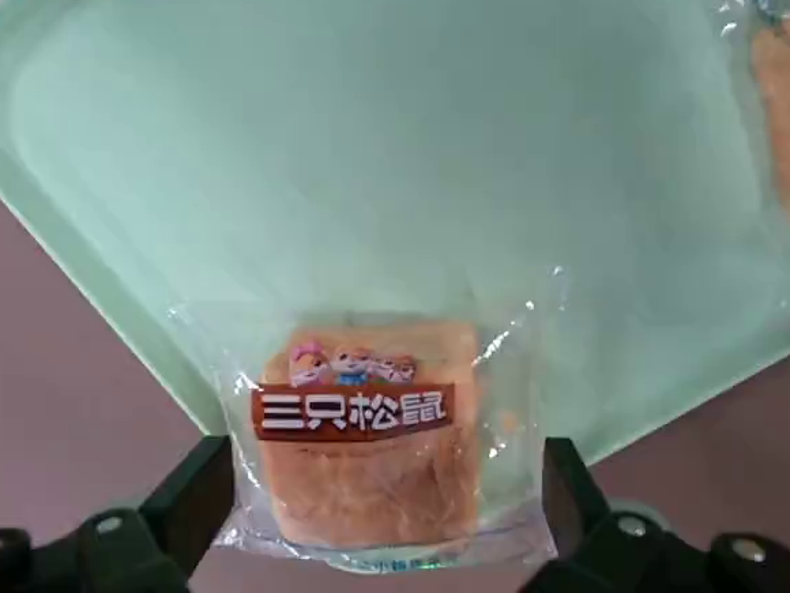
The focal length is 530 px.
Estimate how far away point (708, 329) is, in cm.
19.9
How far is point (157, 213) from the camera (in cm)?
20.6
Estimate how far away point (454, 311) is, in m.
0.205
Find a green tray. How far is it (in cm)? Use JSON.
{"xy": [294, 123], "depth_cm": 19.3}
